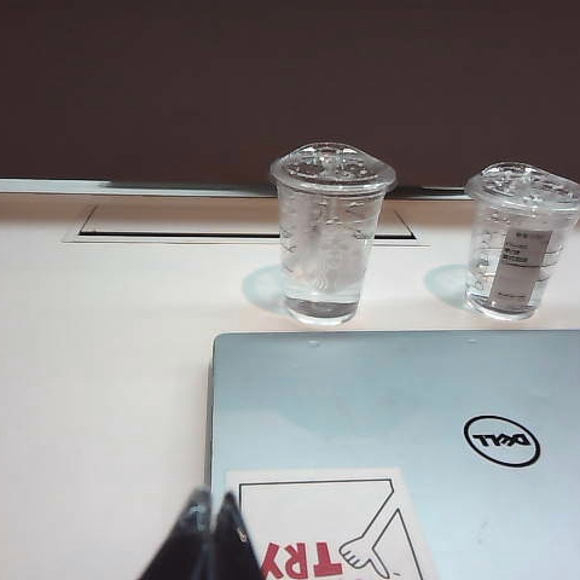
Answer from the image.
With x increasing toward the image's left edge, which of the laptop or the cup has the smaller x? Answer: the laptop
On the horizontal interval spanning the centers of the laptop and the cup, which end, right or left, is the cup at? Answer: left
Sweeping upward from the bottom border of the picture, would the laptop be reached after the cup? Answer: no
